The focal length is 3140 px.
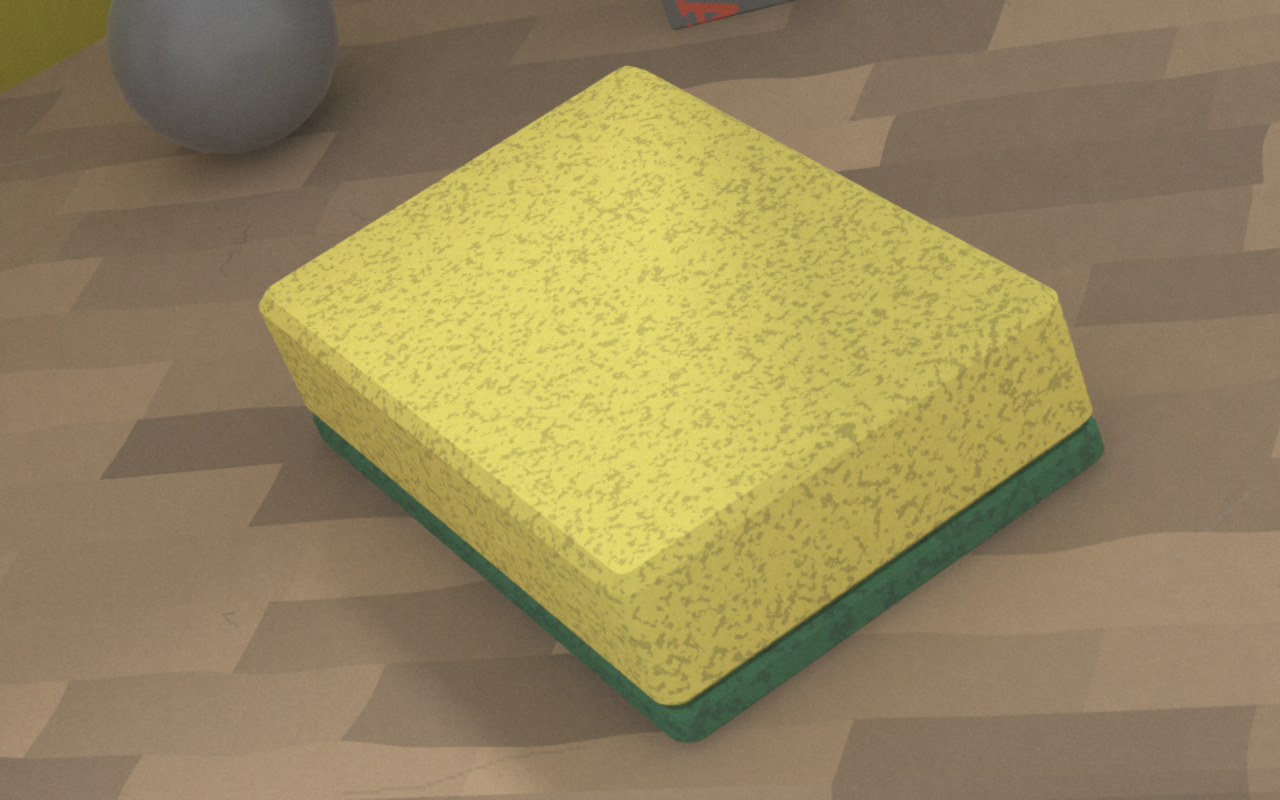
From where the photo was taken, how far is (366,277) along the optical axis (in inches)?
18.92

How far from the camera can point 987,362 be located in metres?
0.417

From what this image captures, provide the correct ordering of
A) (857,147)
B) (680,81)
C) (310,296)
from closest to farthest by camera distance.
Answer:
1. (310,296)
2. (857,147)
3. (680,81)

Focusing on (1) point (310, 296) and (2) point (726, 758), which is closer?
(2) point (726, 758)

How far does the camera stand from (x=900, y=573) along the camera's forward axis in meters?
0.423

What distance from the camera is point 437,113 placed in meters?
0.578

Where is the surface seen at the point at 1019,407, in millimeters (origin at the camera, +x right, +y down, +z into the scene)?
(51, 1, 423)

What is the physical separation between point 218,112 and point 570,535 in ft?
0.602

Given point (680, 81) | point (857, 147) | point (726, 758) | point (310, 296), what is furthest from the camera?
point (680, 81)

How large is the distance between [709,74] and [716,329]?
12.8cm

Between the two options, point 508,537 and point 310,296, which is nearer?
point 508,537

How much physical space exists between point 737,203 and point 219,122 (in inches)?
5.58

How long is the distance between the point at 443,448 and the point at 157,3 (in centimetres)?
15.8

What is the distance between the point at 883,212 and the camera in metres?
0.448

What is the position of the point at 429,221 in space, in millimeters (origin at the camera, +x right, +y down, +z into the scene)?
(-33, -28, 488)

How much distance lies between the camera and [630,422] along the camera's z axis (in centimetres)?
42.7

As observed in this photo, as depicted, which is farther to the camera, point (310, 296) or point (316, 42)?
point (316, 42)

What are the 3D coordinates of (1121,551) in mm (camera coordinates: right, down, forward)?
(64, 20, 419)

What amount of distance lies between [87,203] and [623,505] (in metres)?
0.216

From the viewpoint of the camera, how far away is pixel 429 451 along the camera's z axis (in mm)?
443

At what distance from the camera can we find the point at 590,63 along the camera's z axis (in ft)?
1.884

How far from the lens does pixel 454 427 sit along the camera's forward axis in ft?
1.444

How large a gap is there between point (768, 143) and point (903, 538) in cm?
7.9
